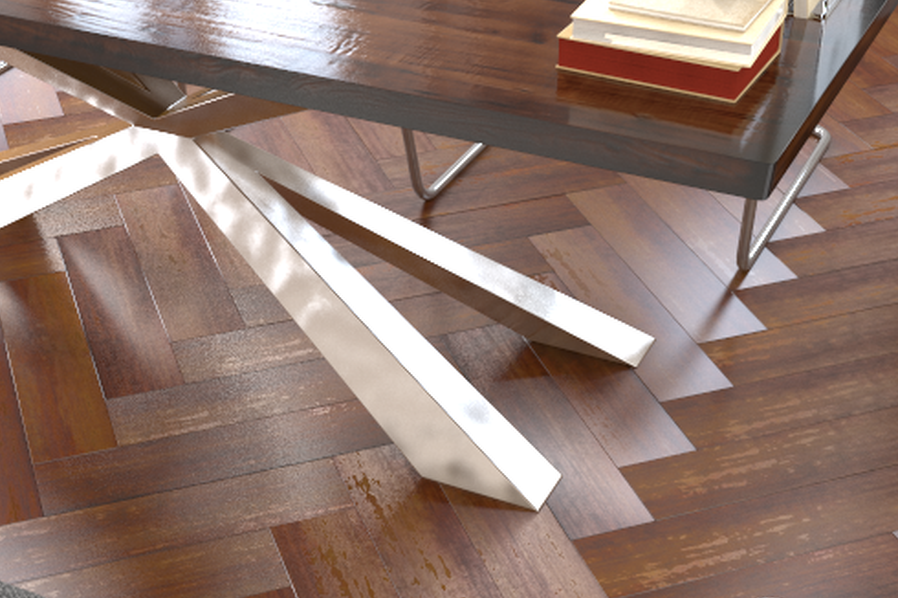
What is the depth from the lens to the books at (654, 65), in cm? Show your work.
Edges: (559, 56), (776, 56)
Actual size parallel to the image plane ≈ 25.1 cm
Size in pixels = 776 - 559 = 217 px
Focal length ≈ 1620 px
Distance = focal length · actual size / size in pixels = 1620 · 25.1 / 217 = 187.4 cm
